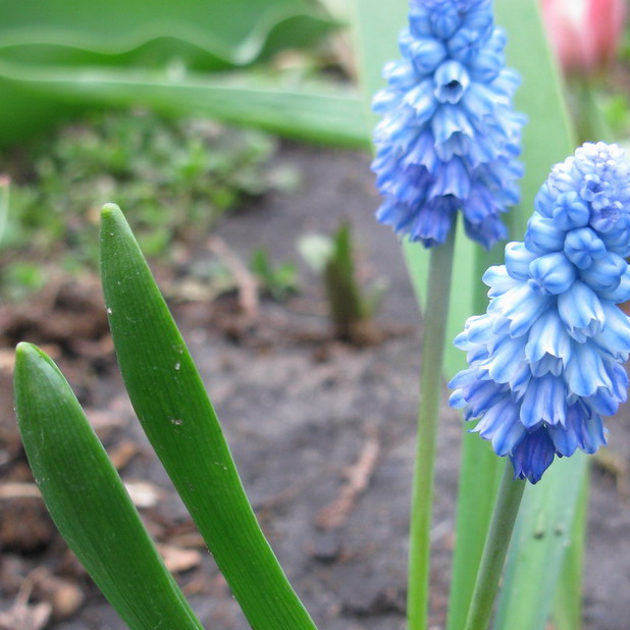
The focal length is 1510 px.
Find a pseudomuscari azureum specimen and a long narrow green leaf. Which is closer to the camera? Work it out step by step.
Pseudomuscari azureum specimen: at (557, 318), depth ≈ 16.3 cm
Long narrow green leaf: at (247, 554), depth ≈ 18.3 cm
Comparison: 16.3 < 18.3
Closer: pseudomuscari azureum specimen
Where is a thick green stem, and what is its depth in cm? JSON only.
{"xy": [425, 518], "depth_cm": 21.6}
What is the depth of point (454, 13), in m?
0.191
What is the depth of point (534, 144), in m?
0.237
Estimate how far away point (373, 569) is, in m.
0.316
